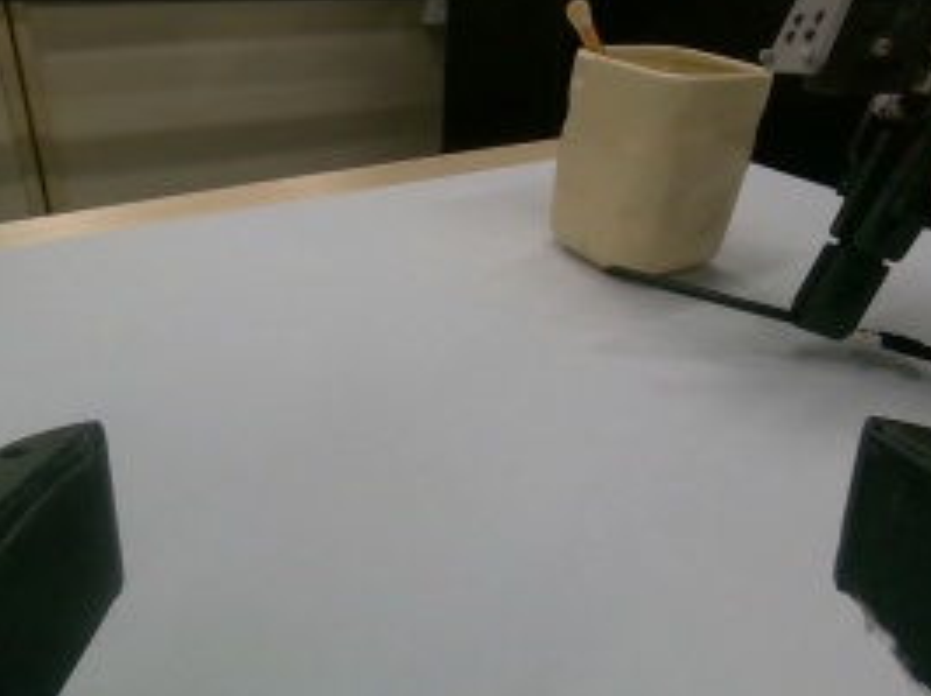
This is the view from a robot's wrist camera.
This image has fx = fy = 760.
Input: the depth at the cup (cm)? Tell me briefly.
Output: That's 36.7cm.
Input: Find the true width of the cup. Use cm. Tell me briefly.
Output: That'd be about 9.9cm.
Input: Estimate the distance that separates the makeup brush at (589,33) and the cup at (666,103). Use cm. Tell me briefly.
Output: Somewhere around 6.7cm.
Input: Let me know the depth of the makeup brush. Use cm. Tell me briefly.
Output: Somewhere near 40.0cm.
